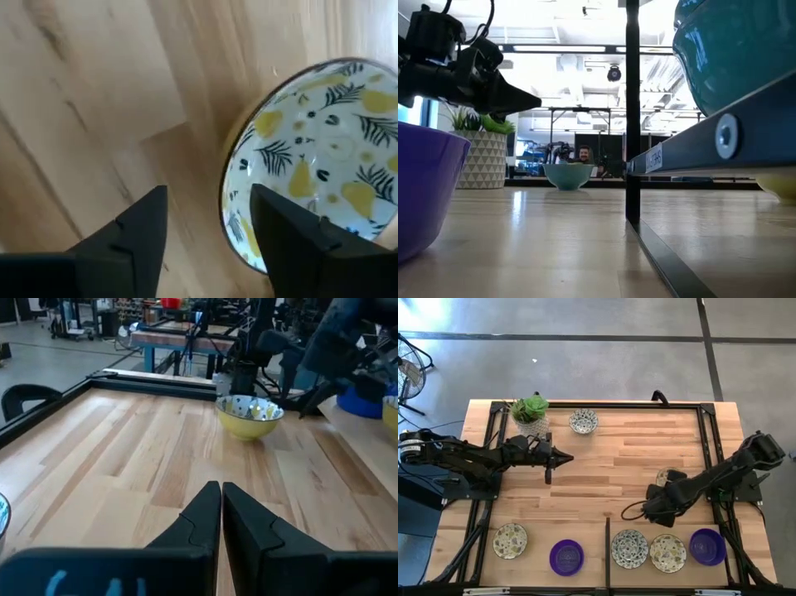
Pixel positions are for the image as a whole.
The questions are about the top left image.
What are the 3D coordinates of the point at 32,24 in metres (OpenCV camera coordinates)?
(-0.081, -0.061, 0.126)

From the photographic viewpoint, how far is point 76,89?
141 mm

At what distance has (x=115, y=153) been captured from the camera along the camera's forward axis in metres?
0.158

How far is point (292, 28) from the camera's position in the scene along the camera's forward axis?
17.7cm

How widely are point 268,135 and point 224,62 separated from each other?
0.053 m

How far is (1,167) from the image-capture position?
13.8cm

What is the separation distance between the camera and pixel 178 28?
15.2 centimetres

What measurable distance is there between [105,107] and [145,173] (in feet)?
0.156

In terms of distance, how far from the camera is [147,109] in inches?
6.20

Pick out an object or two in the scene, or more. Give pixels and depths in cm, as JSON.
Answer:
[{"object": "patterned bowl", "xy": [326, 157], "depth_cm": 17.6}]

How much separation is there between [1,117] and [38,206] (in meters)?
0.054

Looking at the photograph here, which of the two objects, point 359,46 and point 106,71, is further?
point 359,46

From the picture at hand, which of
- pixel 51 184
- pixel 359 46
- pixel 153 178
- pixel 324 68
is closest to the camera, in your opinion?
pixel 324 68

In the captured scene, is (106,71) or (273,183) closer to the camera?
(106,71)

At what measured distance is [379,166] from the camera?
0.537ft

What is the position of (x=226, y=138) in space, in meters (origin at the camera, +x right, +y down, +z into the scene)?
(0.018, -0.007, 0.182)

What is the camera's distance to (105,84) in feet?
0.478

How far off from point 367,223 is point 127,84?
167mm
